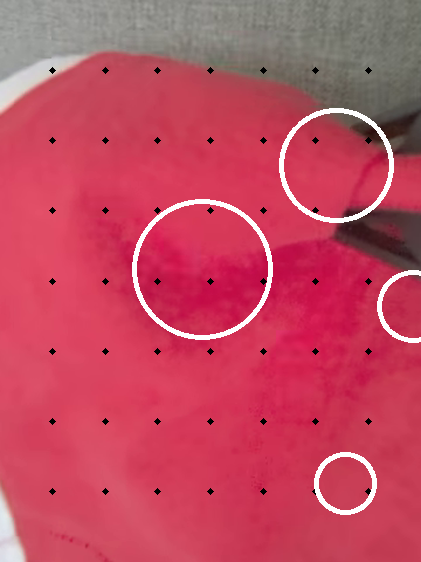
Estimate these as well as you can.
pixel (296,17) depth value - 118 millimetres
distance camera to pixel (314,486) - 146 millimetres
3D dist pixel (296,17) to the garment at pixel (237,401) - 91 millimetres
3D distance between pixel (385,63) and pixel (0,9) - 125 millimetres
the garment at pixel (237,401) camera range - 145 millimetres
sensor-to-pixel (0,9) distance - 172 millimetres
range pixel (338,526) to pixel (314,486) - 10 millimetres
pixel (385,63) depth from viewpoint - 112 millimetres
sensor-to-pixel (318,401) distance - 137 millimetres
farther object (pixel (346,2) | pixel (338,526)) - pixel (338,526)
